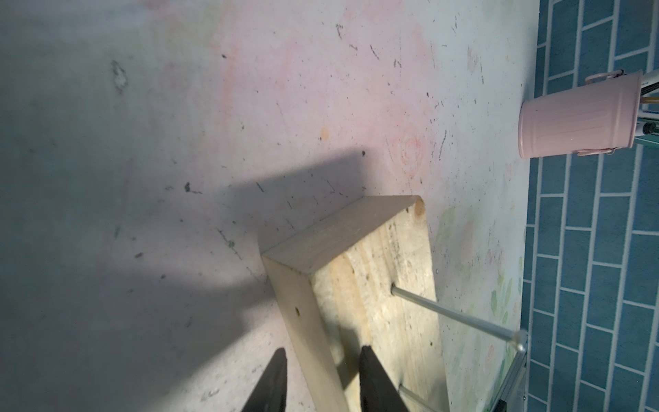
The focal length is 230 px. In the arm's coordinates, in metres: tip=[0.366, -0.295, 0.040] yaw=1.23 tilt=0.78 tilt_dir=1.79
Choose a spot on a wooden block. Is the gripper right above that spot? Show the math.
Wooden block: pixel (378, 285)
Going straight down, the gripper lands at: (322, 351)
Offset right in the image ≈ 0.021 m
Offset up in the image ≈ 0.024 m
Image right, in the arm's axes = (cos(yaw), sin(yaw)) = (cos(1.23), sin(1.23)) = (0.334, 0.942)
Image up, in the arm's axes = (-sin(yaw), cos(yaw)) = (-0.942, 0.334)
Move = offset right * image right + offset up * image up = 0.021 * (0.334, 0.942) + 0.024 * (-0.942, 0.334) = (-0.016, 0.028) m
New position = tip + move = (0.366, -0.295) + (-0.016, 0.028) = (0.350, -0.267) m
Length of the move = sqrt((-0.016)^2 + 0.028^2) = 0.032 m
Lined up (within 0.02 m)? 0.032 >= 0.02, so no
